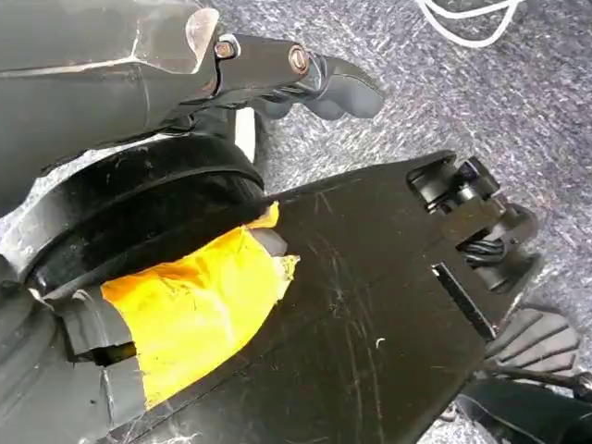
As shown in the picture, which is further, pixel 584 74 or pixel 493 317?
pixel 584 74

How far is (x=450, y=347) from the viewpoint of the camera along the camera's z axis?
111mm

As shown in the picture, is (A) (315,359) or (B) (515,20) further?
(B) (515,20)

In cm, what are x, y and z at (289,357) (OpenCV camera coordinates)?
(-0.2, 3.2, 9.5)

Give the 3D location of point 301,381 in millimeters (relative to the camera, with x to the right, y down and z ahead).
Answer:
(1, 38, 93)

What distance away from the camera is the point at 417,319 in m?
0.11

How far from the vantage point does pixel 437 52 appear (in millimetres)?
295

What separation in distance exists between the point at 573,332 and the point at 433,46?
0.22 meters

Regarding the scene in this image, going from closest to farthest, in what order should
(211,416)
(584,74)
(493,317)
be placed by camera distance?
(211,416) → (493,317) → (584,74)

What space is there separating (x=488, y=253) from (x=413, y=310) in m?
0.05

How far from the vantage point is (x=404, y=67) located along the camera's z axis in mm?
307

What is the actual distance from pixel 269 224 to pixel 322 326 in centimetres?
3.0

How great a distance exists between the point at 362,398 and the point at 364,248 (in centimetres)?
4.1

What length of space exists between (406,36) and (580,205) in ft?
0.56

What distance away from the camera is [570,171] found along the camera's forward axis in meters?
0.27

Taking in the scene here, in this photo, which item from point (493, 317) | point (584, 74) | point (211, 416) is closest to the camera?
point (211, 416)

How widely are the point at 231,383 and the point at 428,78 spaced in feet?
0.92

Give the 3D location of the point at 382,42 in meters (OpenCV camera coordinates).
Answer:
(0.067, -0.141, 0.311)

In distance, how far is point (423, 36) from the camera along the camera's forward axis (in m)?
0.30

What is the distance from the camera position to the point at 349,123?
33.0 centimetres

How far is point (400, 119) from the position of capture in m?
0.31

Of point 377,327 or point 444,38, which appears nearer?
point 377,327

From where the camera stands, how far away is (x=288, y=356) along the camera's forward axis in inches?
3.72
